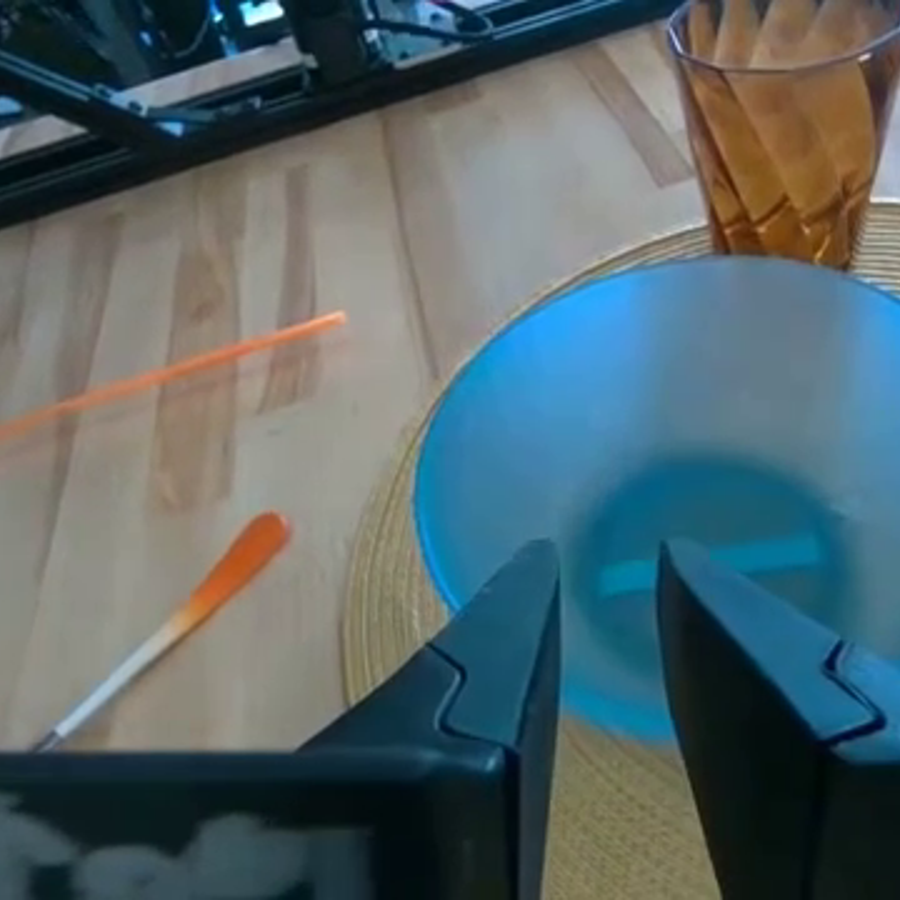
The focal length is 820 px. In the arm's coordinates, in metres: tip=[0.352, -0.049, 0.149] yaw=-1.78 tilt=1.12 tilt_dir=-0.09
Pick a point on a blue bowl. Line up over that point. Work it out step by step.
Blue bowl: at (713, 501)
Where the gripper would land: (727, 895)
Error right in the image ≈ 0.015 m
Error up in the image ≈ 0.133 m
Image right, in the arm's axes = (cos(yaw), sin(yaw)) = (cos(-1.78), sin(-1.78)) = (-0.208, -0.978)
Image up, in the arm's axes = (-sin(yaw), cos(yaw)) = (0.978, -0.208)
Move = error right · image right + error up · image up = 0.015 · (-0.208, -0.978) + 0.133 · (0.978, -0.208) = (0.127, -0.042) m
New position = tip + move = (0.352, -0.049) + (0.127, -0.042) = (0.479, -0.091) m
Length of the move = √(0.127² + (-0.042)²) = 0.134 m
Lined up before the move (within 0.02 m)? 0.134 ≥ 0.02, so no
